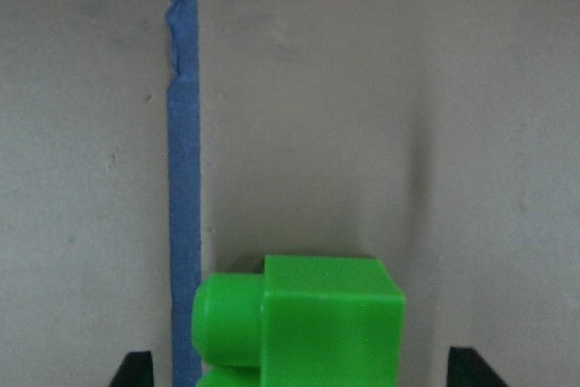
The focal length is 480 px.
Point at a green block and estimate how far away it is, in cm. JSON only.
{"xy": [299, 339], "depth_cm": 12.9}
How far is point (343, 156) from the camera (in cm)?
15.3
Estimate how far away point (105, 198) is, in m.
0.157
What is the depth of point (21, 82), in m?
0.150
